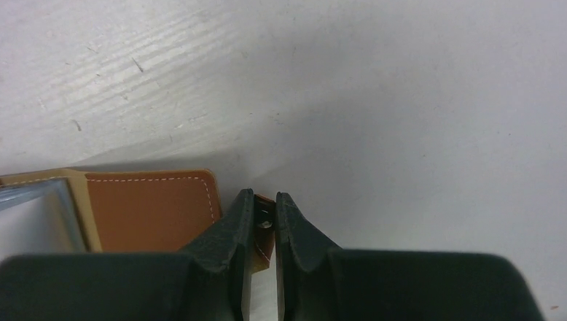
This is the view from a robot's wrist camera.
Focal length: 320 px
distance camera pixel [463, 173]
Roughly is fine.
17 cm.

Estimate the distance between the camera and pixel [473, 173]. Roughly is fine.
17 cm.

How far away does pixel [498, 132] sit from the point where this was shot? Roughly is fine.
17 cm.

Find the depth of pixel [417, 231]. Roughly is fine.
18 cm.

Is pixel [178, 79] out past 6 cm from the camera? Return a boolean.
True

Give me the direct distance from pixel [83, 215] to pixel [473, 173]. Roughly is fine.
20 cm.

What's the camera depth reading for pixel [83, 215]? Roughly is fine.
14 cm.

